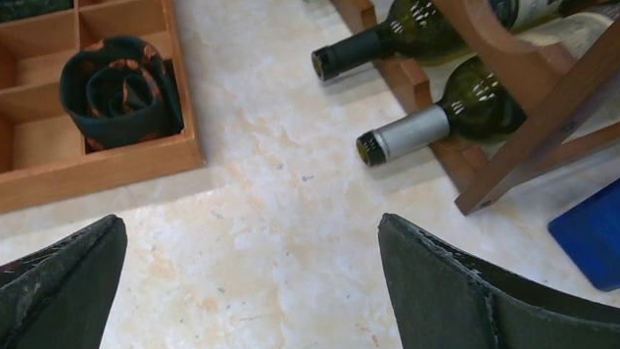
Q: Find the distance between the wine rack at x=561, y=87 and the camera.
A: Around 213 mm.
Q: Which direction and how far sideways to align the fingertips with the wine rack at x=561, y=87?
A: It's 155 mm right.
